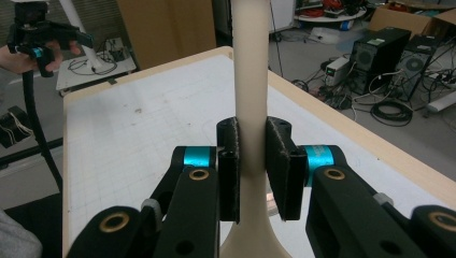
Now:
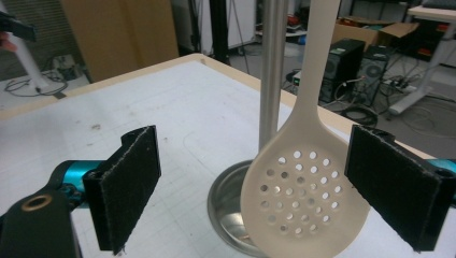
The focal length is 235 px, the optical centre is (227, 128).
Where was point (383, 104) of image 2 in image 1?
[423, 100]
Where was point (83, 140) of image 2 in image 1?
[128, 120]
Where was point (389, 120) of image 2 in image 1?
[426, 118]
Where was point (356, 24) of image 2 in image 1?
[408, 9]
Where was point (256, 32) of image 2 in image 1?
[295, 17]
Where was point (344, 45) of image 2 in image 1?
[385, 35]
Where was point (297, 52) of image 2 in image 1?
[337, 39]
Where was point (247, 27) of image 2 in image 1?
[286, 12]
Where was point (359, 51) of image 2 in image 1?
[402, 41]
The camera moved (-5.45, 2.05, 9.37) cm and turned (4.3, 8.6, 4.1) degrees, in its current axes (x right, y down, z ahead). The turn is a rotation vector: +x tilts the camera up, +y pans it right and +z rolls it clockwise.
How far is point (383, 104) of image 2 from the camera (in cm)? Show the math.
In image 1: (423, 100)
Lens distortion: small
With the camera's turn undone = (423, 100) rotated by (-4.3, -8.6, -4.1) degrees = (367, 108)
Disparity in x = 367 − 383 = -16 px
Pixels from centre = 367 − 227 = 140 px
Depth = (focal length × move right − pixels from centre × move ahead) ÷ disparity = (235 × (-5.45) − 140 × 9.37) ÷ (-16) = (-1280.75 − 1311.8) ÷ (-16) = -2592.55 ÷ (-16) = 162.0 cm
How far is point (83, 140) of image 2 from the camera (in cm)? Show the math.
In image 1: (128, 120)
Lens distortion: small
With the camera's turn undone = (128, 120) rotated by (-4.3, -8.6, -4.1) degrees = (83, 147)
Disparity in y = 147 − 140 = 7 px, too small to triangulate
Depth by eye ≈ 42.8 cm
